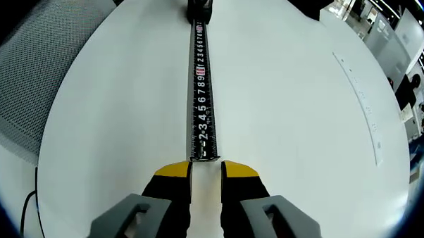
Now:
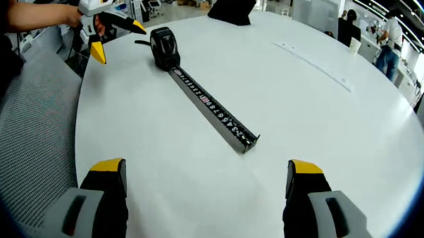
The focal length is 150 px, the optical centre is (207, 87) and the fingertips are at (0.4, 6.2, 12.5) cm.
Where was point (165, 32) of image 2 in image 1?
out of view
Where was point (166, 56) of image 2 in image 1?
[196, 8]
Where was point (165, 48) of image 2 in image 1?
out of view
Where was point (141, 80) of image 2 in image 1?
[162, 24]
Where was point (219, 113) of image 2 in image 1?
[202, 95]
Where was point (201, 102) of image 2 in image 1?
[193, 72]
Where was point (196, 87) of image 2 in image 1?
[204, 53]
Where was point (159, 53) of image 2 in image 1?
[190, 1]
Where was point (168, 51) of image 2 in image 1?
[199, 3]
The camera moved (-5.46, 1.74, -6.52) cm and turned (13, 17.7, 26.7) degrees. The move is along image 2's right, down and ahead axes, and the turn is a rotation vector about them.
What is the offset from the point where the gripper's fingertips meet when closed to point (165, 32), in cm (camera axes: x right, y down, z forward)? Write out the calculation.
Same point in image 1: out of view, so can't triangulate
Depth by eye ≈ 29.2 cm
Right of the camera ≈ -8.9 cm
Down from the camera ≈ -11.8 cm
Offset = (right, down, depth) - fingertips = (-8.9, -11.8, 29.2) - (0.4, 6.2, 12.5) = (-9.3, -18.0, 16.7) cm
Between the fingers? no
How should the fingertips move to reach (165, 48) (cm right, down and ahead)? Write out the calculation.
Same point in image 1: out of view, so can't triangulate
Depth by eye ≈ 29.1 cm
Right of the camera ≈ -8.4 cm
Down from the camera ≈ -8.1 cm
Offset = (right, down, depth) - fingertips = (-8.4, -8.1, 29.1) - (0.4, 6.2, 12.5) = (-8.8, -14.3, 16.6) cm
Between the fingers? no
